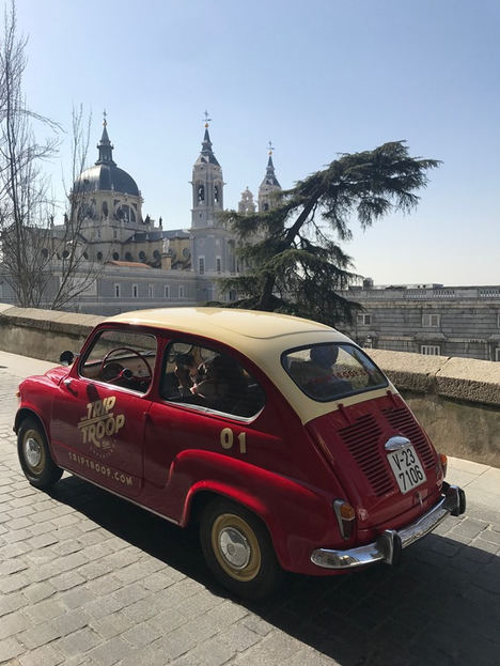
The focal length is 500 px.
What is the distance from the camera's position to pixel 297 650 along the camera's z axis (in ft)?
8.63

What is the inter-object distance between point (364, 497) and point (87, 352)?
2634 millimetres

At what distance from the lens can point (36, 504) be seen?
4.40m

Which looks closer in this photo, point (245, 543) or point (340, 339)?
point (245, 543)

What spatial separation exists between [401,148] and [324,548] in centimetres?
1887

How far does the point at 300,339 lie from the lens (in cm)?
353

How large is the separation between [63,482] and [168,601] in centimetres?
232

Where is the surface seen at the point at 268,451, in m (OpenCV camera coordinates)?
(0.11, 0.68, 2.91)

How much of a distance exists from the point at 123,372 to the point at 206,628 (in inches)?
76.8

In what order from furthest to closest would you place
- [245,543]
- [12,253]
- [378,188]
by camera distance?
1. [378,188]
2. [12,253]
3. [245,543]

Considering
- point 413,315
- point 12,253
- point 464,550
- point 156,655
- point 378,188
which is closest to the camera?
point 156,655

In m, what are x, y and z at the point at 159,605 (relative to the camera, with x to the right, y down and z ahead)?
(-0.53, 1.61, 2.99)

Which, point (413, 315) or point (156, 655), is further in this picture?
point (413, 315)

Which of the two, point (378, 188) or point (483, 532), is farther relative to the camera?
point (378, 188)

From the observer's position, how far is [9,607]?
2.95 m

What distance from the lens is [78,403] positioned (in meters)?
4.16

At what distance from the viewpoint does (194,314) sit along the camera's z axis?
3.81 m

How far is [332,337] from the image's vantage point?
3.85 metres

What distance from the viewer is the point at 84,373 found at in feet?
14.2

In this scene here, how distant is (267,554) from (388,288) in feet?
159

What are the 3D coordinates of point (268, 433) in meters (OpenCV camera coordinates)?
(0.11, 0.59, 2.94)

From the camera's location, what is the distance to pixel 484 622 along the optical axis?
9.42 feet

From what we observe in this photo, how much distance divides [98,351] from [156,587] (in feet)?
6.57
